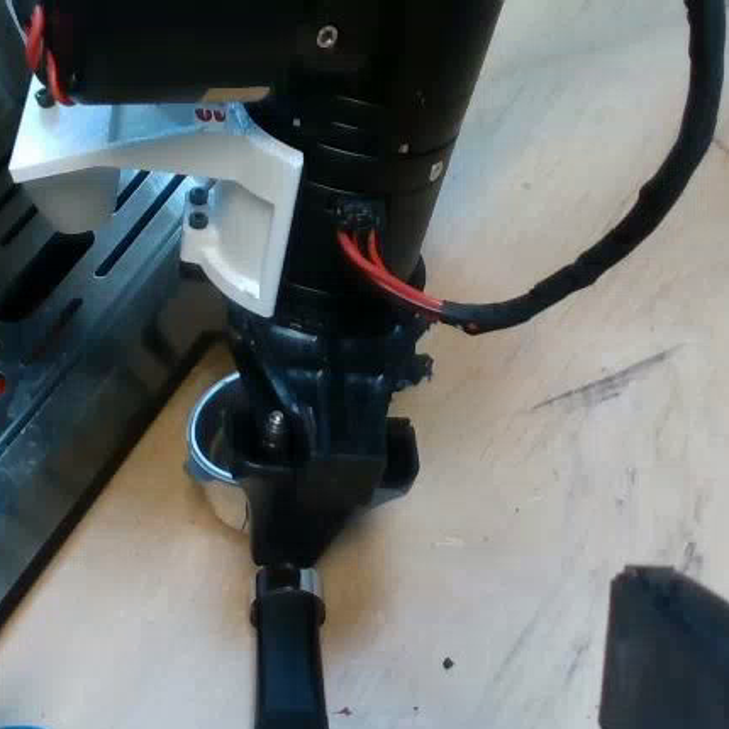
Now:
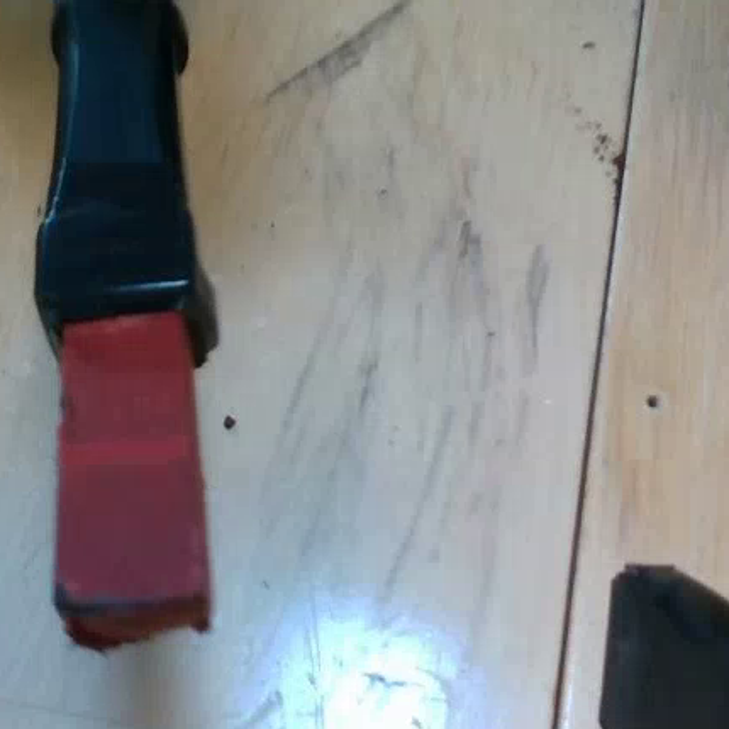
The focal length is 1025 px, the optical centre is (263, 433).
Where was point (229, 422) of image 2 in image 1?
[448, 663]
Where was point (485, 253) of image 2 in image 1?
[705, 571]
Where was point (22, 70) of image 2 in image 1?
hidden
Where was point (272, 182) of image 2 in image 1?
[524, 475]
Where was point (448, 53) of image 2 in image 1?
[698, 401]
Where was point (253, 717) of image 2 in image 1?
out of view
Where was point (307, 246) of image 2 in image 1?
[544, 533]
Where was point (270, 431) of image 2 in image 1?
[482, 679]
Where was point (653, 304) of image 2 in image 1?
out of view
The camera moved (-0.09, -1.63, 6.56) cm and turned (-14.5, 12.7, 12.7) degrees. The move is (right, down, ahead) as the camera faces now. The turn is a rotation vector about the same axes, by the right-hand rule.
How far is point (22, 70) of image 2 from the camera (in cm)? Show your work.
In image 1: hidden, so can't triangulate
Depth ~ 34.5 cm
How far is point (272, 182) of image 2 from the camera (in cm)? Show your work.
In image 1: (524, 475)
Lens distortion: small
Without the rotation = (524, 475) rotated by (14.5, -12.7, -12.7) degrees = (270, 182)
Parallax in x = 270 - 272 = -2 px, too small to triangulate
Depth ~ 32.7 cm
